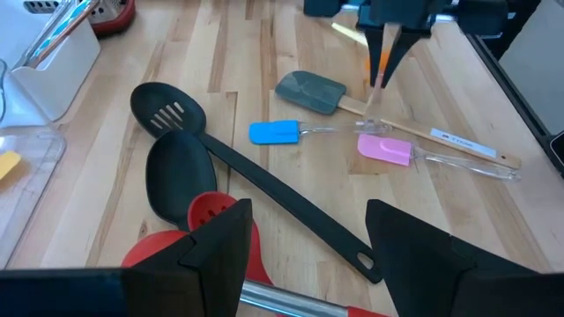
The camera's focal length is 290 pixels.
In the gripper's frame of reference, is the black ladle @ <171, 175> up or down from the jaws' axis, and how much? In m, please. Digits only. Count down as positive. 0.060
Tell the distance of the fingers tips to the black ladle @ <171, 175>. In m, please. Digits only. 0.226
